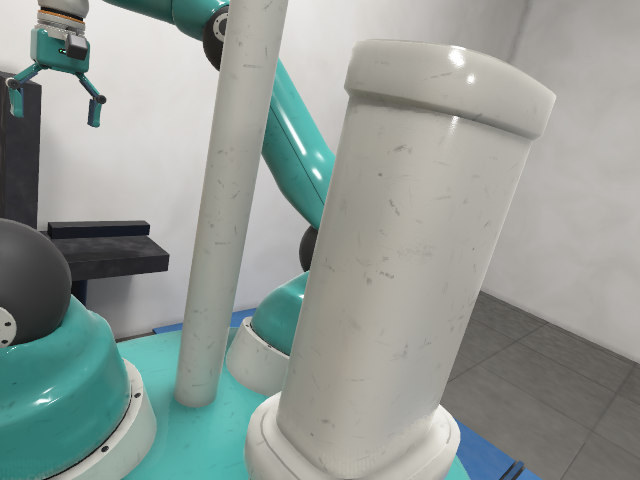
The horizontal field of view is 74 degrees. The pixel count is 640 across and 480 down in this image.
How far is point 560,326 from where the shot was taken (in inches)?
130.75

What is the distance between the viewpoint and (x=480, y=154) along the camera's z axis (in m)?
0.222

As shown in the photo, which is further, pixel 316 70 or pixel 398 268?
pixel 316 70

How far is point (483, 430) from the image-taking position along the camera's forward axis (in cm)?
187.9

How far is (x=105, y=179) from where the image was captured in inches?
64.69

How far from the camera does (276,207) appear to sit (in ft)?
7.555

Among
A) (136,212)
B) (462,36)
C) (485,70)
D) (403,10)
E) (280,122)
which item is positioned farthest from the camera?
(462,36)

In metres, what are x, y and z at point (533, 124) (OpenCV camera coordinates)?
(0.122, -0.066, 0.243)

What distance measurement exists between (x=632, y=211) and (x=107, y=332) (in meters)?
3.519

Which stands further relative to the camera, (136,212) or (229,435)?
(136,212)

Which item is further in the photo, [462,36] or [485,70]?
[462,36]

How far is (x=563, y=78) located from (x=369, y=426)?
12.214 ft

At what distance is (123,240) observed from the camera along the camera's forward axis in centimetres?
163.9

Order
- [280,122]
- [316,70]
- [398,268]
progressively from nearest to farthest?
[398,268], [280,122], [316,70]

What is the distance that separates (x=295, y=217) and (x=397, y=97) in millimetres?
2226

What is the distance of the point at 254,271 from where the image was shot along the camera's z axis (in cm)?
235.9

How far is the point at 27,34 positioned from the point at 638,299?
12.116 ft

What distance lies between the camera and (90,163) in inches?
62.44

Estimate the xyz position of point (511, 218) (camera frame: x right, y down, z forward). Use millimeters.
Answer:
(1595, -179, 3540)

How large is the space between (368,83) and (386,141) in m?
0.032

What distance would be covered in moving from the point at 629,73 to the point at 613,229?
3.549 feet

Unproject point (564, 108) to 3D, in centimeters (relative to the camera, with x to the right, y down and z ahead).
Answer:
(185.6, -99.8, 322.7)

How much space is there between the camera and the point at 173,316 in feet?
6.858
